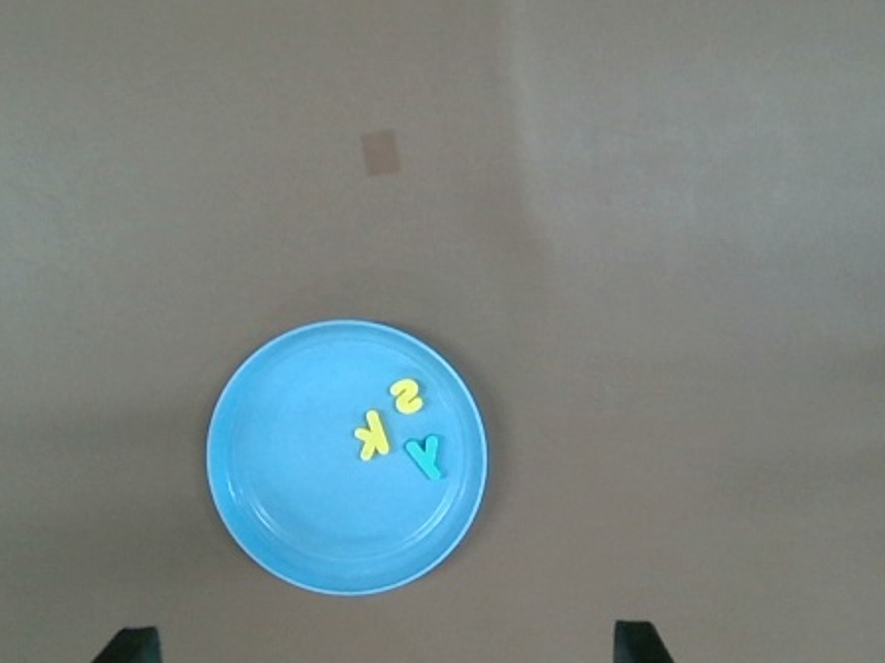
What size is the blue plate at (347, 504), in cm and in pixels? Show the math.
Physical size ≈ 19.7 cm
Edges: (207, 457), (485, 457)
Size in the image = 485 − 207 = 278 px
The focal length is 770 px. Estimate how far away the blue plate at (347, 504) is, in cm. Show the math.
Depth = focal length × physical size / size in the image = 770 × 19.7 / 278 = 54.6 cm
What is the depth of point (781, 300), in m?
0.55
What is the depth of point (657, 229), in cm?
54.7
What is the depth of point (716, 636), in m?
0.58
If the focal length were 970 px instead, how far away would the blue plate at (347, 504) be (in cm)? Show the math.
Depth = focal length × physical size / size in the image = 970 × 19.7 / 278 = 68.7 cm
